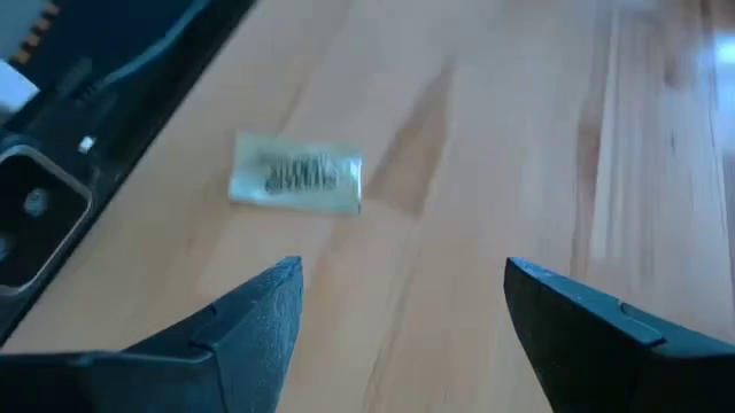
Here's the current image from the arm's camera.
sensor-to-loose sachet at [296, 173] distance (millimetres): 181
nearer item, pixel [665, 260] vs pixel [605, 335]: pixel [605, 335]
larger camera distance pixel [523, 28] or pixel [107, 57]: pixel [523, 28]
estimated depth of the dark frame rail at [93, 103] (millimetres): 167
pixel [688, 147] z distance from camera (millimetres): 239
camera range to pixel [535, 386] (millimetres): 166
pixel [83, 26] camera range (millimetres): 186
